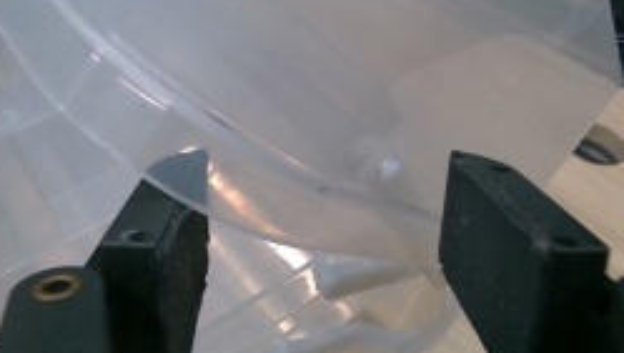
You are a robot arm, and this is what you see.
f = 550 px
Tell me the distance from the viewpoint to the surface at column 48, row 146. Answer in mm. No need to be exact. -> 373 mm
Would you say the surface at column 249, row 306 or the surface at column 532, row 201 is farther from the camera? -> the surface at column 249, row 306
Depth of the surface at column 497, row 289 from the viewer? Answer in mm. No need to be exact. -> 83 mm
What's the depth of the surface at column 479, row 206 in this frame? Answer in mm. No need to be exact. -> 88 mm
How far does the surface at column 367, row 241 lie from the point of view of this shot? Answer in mm. No need to be exact. -> 102 mm
What's the z-distance of the surface at column 284, row 201 from the camera? Answer in mm. No need to be exact. -> 91 mm
How far is the surface at column 367, row 241 located from the surface at column 479, row 206? Answer in mm. No need to be exact. -> 23 mm
